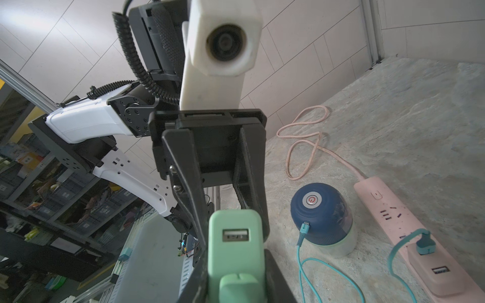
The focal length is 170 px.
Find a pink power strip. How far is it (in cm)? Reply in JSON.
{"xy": [396, 220], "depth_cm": 26.4}
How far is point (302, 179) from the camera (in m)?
0.46
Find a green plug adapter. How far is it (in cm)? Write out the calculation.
Location: (236, 249)
Opposite edges: (208, 256), (264, 256)
Size in the image = 264 − 208 = 56 px
Physical size ≈ 2.4 cm
Distance = focal length × physical size ÷ size in the image = 170 × 2.4 ÷ 56 = 7.3 cm
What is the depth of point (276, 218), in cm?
43.4
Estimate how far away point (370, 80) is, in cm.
54.7
